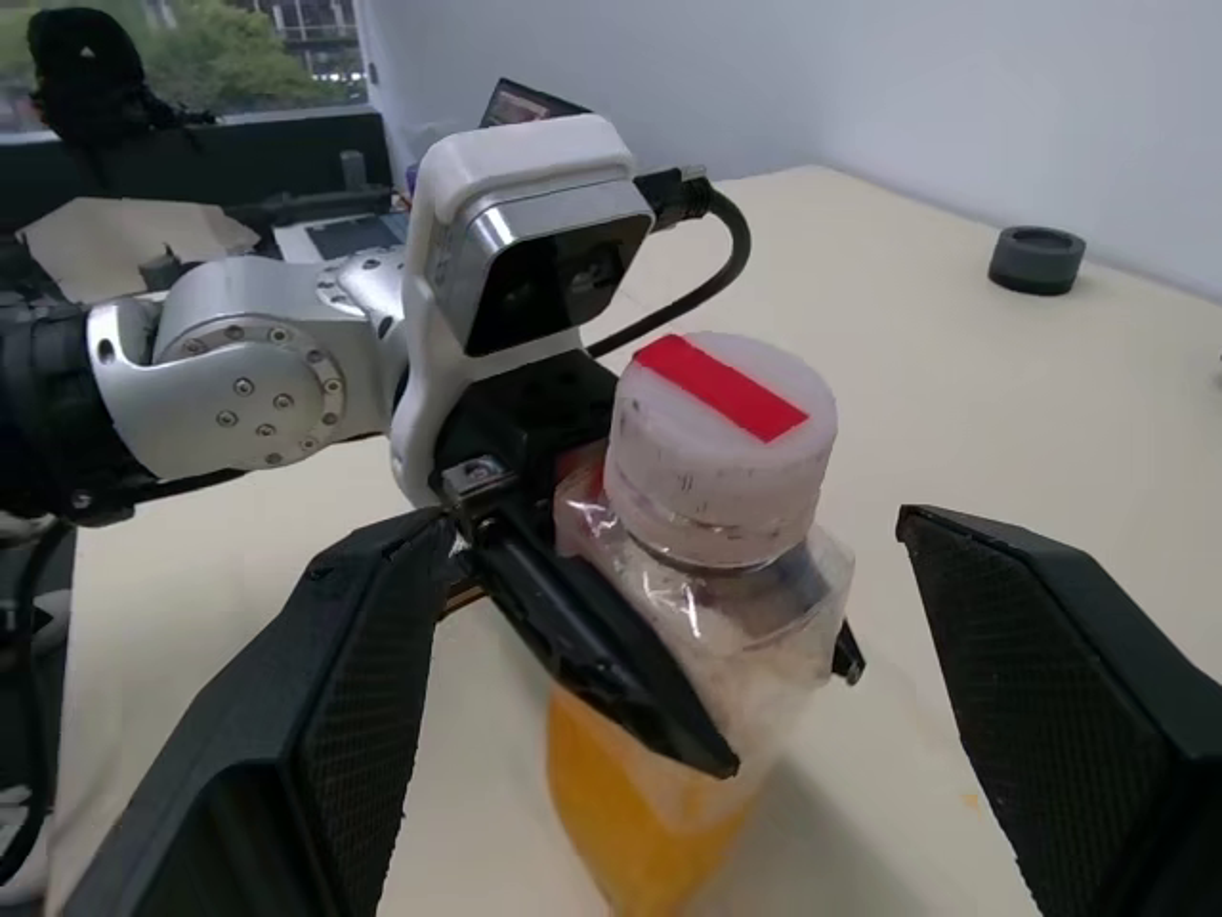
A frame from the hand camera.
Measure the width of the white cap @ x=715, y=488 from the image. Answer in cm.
About 3.7 centimetres.

